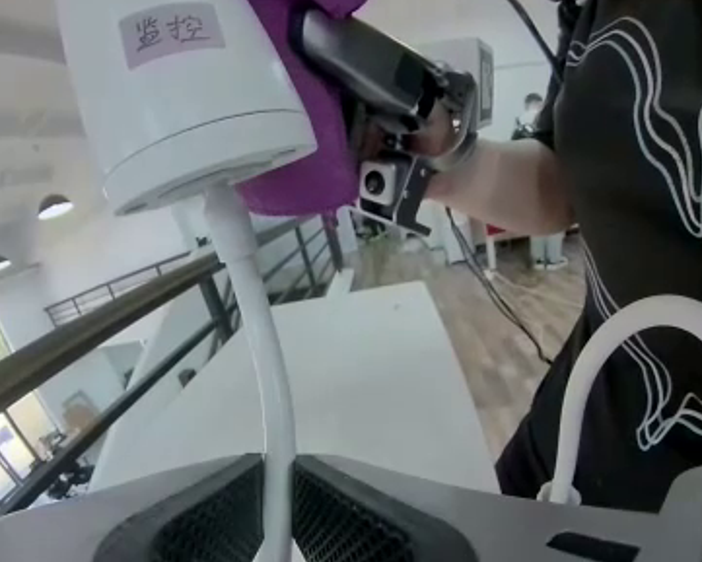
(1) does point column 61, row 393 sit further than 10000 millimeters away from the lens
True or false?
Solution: False
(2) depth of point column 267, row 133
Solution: 76 millimeters
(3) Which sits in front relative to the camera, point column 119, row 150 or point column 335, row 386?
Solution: Point column 119, row 150
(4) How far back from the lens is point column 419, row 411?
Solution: 456 millimeters
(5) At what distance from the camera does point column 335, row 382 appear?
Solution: 580 millimeters
